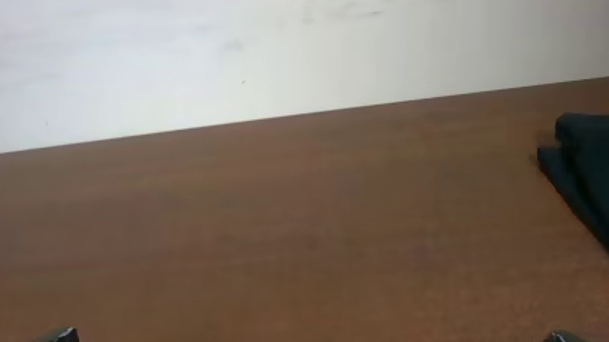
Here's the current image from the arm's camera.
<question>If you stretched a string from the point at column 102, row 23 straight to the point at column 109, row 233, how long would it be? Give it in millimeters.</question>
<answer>268 mm</answer>
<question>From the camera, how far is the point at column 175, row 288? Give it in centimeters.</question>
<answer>37.2 cm</answer>
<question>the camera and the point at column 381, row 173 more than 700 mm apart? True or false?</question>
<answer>False</answer>
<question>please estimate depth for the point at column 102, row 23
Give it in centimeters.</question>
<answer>57.2 cm</answer>
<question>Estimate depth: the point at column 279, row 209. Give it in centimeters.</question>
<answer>44.7 cm</answer>
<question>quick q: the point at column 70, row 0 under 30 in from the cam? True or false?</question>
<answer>True</answer>
